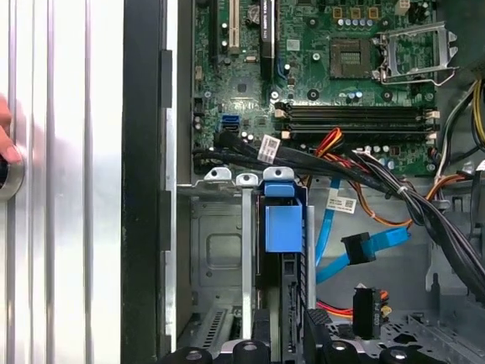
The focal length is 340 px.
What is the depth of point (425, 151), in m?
0.334
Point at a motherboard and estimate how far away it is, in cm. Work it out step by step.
Pixel: (288, 61)
Edge pixels: (193, 83), (433, 83)
Size in pixels = 433 - 193 = 240 px
True size ≈ 24.0 cm
Depth = focal length · true size / size in pixels = 340 · 24.0 / 240 = 34.0 cm
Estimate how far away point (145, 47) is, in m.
0.173
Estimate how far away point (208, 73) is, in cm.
33.1
